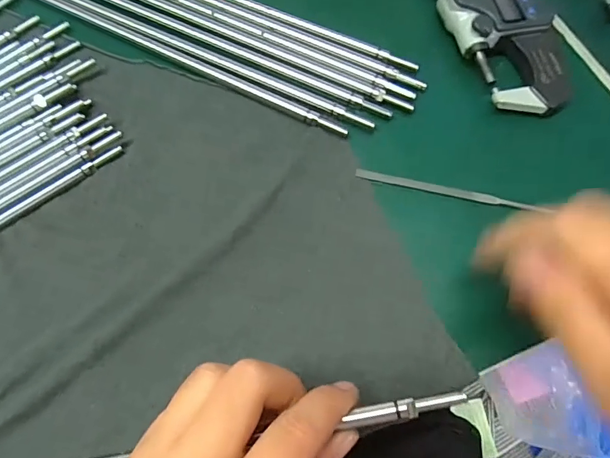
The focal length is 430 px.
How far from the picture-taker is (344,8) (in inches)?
22.37

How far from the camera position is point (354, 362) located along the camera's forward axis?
0.225 m

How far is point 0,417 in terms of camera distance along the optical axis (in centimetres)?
20.6

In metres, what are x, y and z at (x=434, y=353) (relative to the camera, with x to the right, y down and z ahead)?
(0.065, 0.063, 0.227)

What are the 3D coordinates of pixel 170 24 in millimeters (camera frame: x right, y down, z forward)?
(-93, -140, 285)

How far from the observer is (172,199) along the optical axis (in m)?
0.247

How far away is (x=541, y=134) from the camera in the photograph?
271mm

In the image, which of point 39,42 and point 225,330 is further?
point 39,42

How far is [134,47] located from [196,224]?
13.8 centimetres

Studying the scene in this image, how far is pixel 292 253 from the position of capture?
0.790ft

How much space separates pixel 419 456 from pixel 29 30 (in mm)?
439

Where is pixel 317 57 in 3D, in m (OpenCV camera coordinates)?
(0.007, -0.111, 0.277)

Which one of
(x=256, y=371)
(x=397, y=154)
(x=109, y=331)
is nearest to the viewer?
(x=256, y=371)

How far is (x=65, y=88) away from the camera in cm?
26.3

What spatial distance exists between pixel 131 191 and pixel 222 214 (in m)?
0.059

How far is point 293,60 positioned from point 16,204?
19.1 centimetres

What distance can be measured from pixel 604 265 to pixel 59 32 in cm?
33.6

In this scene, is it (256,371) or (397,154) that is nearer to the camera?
(256,371)

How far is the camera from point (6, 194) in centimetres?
23.7

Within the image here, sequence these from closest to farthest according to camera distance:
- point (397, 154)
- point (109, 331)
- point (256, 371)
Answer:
point (256, 371) → point (109, 331) → point (397, 154)

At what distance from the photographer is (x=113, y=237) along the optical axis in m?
0.241

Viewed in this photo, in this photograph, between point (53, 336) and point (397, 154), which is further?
point (397, 154)
